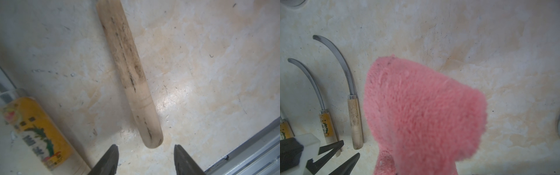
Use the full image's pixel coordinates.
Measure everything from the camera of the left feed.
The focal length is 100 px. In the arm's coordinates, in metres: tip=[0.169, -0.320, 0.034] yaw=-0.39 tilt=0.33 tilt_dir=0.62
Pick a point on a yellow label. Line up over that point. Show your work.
Yellow label: at (37, 131)
Going straight down, the gripper lands at: (140, 135)
Offset right in the image ≈ -0.088 m
Offset up in the image ≈ 0.022 m
Image right, in the arm's axes = (cos(yaw), sin(yaw)) = (cos(-0.39), sin(-0.39)) = (0.925, -0.380)
Image up, in the arm's axes = (-sin(yaw), cos(yaw)) = (0.380, 0.925)
Move = offset right * image right + offset up * image up = -0.088 * (0.925, -0.380) + 0.022 * (0.380, 0.925) = (-0.073, 0.054) m
Goal = tip + move = (0.169, -0.320) + (-0.073, 0.054) = (0.096, -0.266) m
Length of the move = sqrt((-0.073)^2 + 0.054^2) = 0.091 m
Lined up to begin with (within 0.02 m)? 0.091 >= 0.02, so no
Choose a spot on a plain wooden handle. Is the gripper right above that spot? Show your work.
Plain wooden handle: at (128, 68)
Going straight down, the gripper lands at: (140, 135)
Offset right in the image ≈ -0.012 m
Offset up in the image ≈ 0.071 m
Image right, in the arm's axes = (cos(yaw), sin(yaw)) = (cos(-0.39), sin(-0.39)) = (0.925, -0.380)
Image up, in the arm's axes = (-sin(yaw), cos(yaw)) = (0.380, 0.925)
Move = offset right * image right + offset up * image up = -0.012 * (0.925, -0.380) + 0.071 * (0.380, 0.925) = (0.016, 0.070) m
Goal = tip + move = (0.169, -0.320) + (0.016, 0.070) = (0.185, -0.250) m
Length of the move = sqrt(0.016^2 + 0.070^2) = 0.072 m
Lined up (within 0.02 m)? 0.072 >= 0.02, so no
